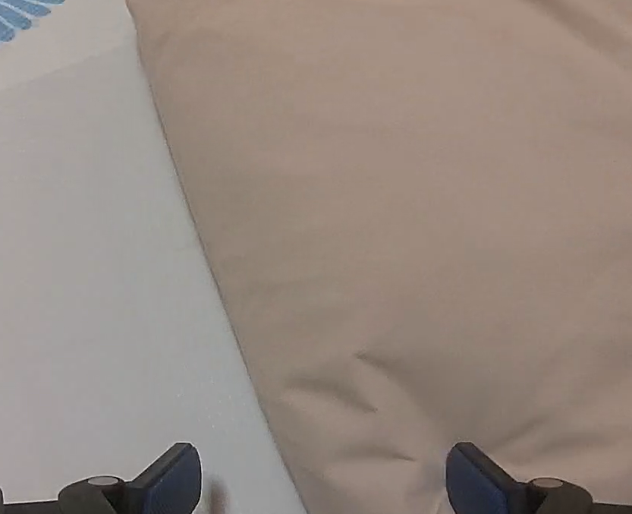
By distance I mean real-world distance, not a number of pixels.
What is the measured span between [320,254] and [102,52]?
0.663 feet

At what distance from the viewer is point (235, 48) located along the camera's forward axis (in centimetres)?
20.8

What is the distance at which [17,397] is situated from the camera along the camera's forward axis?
183 mm

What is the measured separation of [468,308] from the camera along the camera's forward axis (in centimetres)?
16.0

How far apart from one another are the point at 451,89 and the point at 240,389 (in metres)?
0.134

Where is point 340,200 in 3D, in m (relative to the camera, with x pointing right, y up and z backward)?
(0.008, 0.018, -0.181)

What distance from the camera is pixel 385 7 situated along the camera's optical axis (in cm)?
21.2

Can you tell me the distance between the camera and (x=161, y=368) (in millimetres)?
195

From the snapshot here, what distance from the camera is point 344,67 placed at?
201mm

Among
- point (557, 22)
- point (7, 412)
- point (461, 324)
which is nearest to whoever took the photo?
point (461, 324)

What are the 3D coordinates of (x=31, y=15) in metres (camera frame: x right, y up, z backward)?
(-0.186, 0.163, -0.314)

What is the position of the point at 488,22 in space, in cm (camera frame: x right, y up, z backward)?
(7.2, 10.1, -21.8)

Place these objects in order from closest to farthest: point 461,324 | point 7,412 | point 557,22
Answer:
point 461,324
point 7,412
point 557,22

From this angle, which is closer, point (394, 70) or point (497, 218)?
point (497, 218)

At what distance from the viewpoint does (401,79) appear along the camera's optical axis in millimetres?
201

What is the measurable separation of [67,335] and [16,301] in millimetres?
29

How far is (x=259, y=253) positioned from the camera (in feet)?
0.598

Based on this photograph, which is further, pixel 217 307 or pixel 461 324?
pixel 217 307

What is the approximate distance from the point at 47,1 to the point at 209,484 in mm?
325

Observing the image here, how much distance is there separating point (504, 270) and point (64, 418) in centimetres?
15.8

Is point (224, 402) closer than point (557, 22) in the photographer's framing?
Yes

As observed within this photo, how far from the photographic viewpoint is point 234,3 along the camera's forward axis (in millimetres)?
214

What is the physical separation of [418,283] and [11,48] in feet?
0.932
